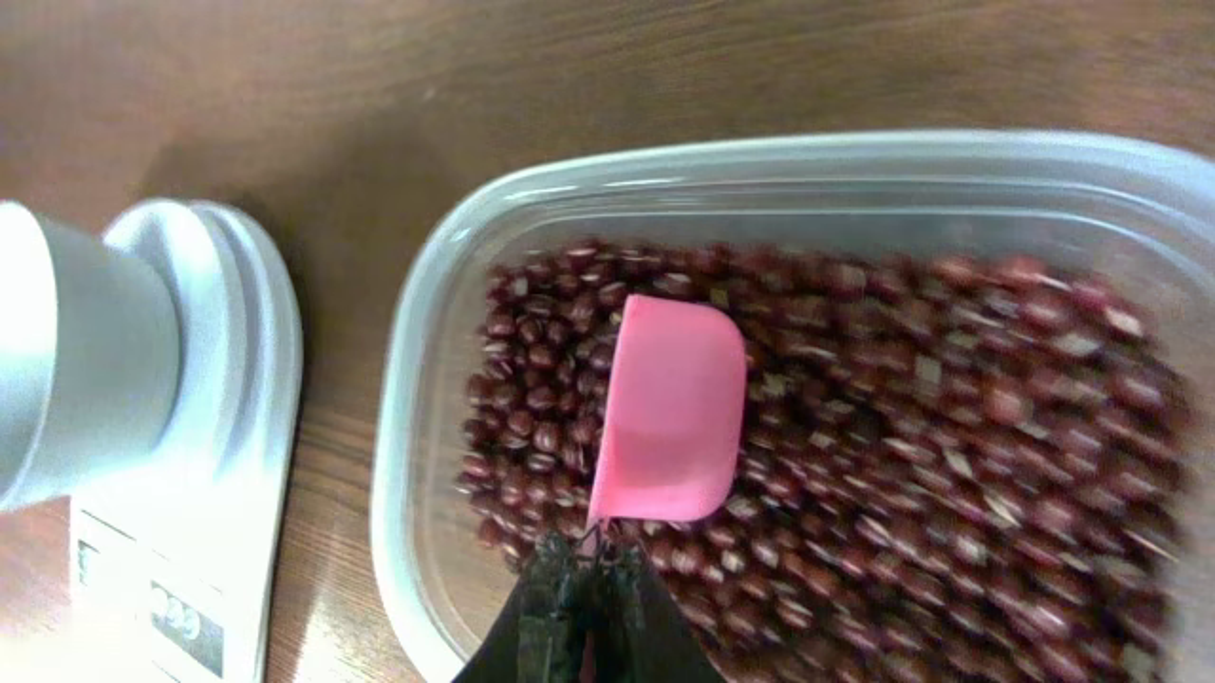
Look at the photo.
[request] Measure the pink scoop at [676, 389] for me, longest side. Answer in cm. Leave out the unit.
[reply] 4.3
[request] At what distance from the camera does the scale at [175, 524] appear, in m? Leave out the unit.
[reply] 0.273
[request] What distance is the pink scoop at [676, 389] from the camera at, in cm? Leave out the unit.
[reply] 11.9
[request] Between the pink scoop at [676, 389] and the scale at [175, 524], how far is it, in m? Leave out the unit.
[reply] 0.267
